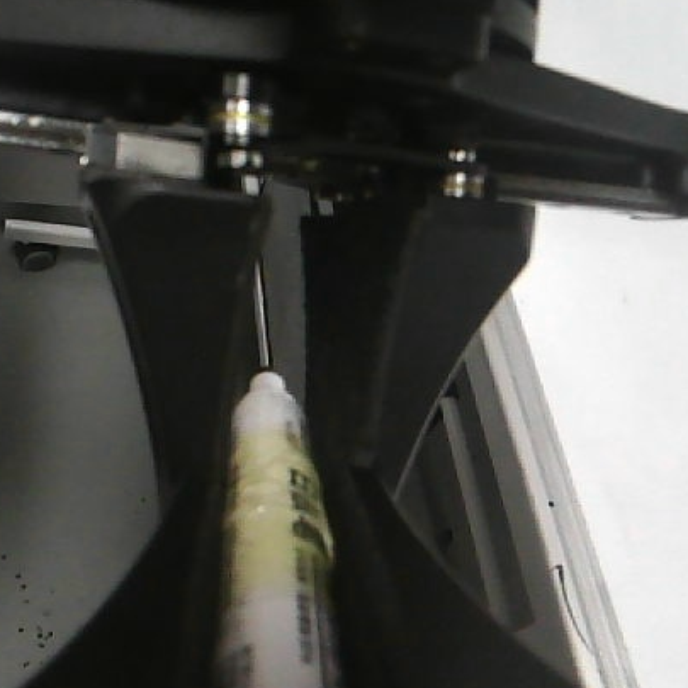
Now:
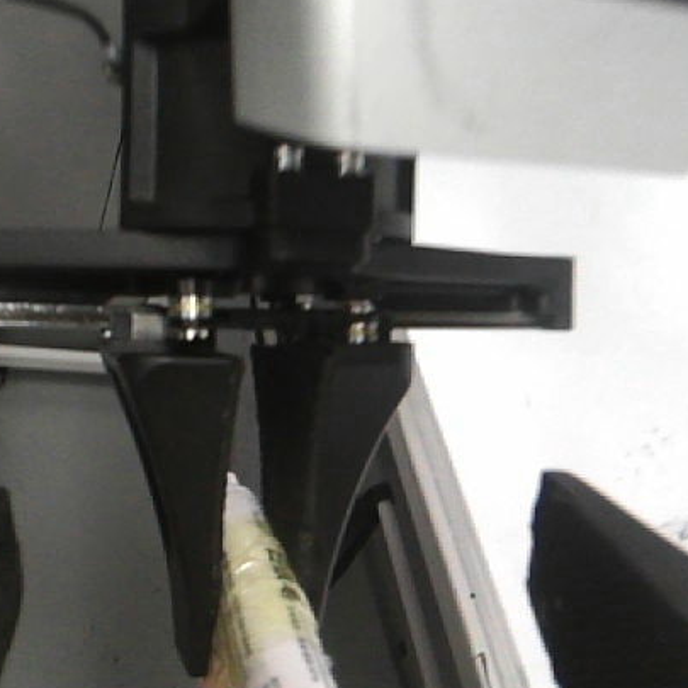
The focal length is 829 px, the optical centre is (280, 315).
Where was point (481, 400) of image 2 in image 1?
[571, 293]
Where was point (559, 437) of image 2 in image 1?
[660, 337]
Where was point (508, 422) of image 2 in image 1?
[601, 318]
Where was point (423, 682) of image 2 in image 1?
[481, 583]
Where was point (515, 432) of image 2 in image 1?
[609, 330]
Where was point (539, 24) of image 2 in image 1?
out of view
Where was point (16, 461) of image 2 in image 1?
[65, 339]
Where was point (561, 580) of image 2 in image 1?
on the gripper
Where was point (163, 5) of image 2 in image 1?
out of view
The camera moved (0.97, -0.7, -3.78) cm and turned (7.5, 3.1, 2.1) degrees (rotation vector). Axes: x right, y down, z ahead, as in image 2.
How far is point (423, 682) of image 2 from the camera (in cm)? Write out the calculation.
In image 1: (481, 583)
Lens distortion: small
With the camera's turn undone = (481, 583) rotated by (-7.5, -3.1, -2.1) degrees = (455, 697)
Shift in x = 455 - 423 = 32 px
Pixels from centre = 455 - 280 = 175 px
Depth = (focal length * move right - pixels from centre * move ahead) / shift = (829 * 0.97 - 175 * (-3.78)) / 32 = (804.13 - (-661.5)) / 32 = 1465.63 / 32 = 45.8 cm
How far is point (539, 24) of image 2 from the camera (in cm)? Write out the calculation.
In image 1: out of view, so can't triangulate
Depth by eye ~ 9.7 cm
